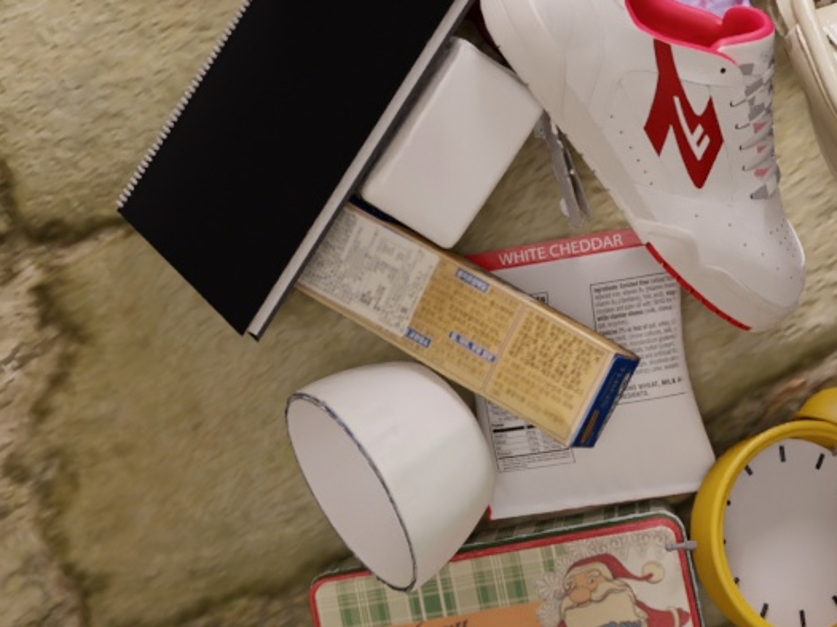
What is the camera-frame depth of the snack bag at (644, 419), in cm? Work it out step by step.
Edges: (565, 237), (602, 506)
Physical span across the line of sight ≈ 14.6 cm
Span in pixels = √((602 − 565)² + (506 − 237)²) = 272 px
Focal length ≈ 1460 px
Distance = focal length × physical span / span in pixels = 1460 × 14.6 / 272 = 78.4 cm
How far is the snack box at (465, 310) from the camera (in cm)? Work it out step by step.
Edges: (316, 244), (612, 408)
Physical span across the line of sight ≈ 17.6 cm
Span in pixels = √((612 − 316)² + (408 − 244)²) = 338 px
Distance = focal length × physical span / span in pixels = 1460 × 17.6 / 338 = 76.0 cm
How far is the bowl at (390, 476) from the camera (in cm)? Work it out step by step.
Edges: (317, 380), (431, 578)
Physical span across the line of sight ≈ 11.7 cm
Span in pixels = √((431 − 317)² + (578 − 380)²) = 228 px
Distance = focal length × physical span / span in pixels = 1460 × 11.7 / 228 = 74.9 cm
